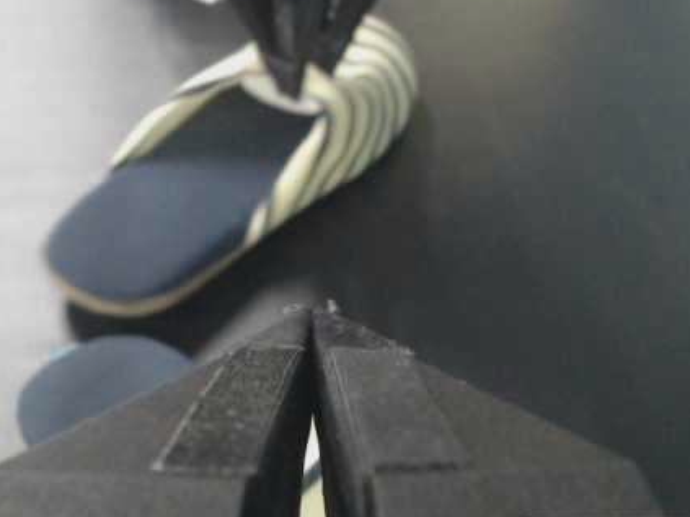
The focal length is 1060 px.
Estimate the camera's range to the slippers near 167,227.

0.499 metres.

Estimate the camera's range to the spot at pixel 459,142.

0.607 metres.

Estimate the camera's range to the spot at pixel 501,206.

0.568 metres.

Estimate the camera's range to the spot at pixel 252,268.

0.526 metres.

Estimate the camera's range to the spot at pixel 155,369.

0.453 metres.

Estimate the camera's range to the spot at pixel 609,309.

0.517 metres.

